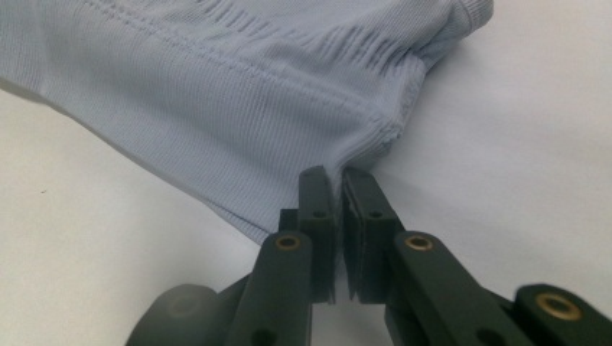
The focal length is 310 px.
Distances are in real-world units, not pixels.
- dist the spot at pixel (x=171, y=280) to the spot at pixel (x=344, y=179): 82 millimeters
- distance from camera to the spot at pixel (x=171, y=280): 125 millimeters
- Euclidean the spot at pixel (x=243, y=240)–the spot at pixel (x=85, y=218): 81 millimeters
